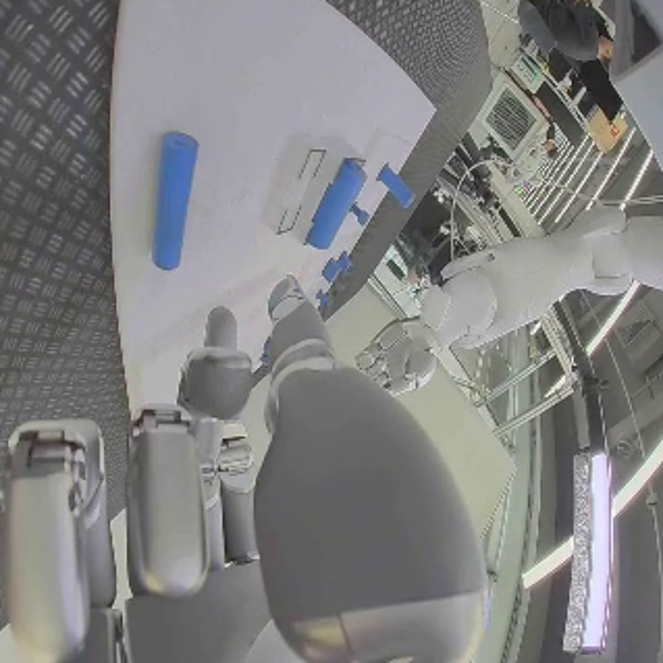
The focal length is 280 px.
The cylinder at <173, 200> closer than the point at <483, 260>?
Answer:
Yep.
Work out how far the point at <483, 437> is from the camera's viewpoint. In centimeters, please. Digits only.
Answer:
143.0
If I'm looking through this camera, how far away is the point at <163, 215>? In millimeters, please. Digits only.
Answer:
102
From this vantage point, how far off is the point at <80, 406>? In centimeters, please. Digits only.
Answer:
13.2
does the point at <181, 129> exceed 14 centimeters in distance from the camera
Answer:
Nope.
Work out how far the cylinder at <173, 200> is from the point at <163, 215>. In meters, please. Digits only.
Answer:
0.008
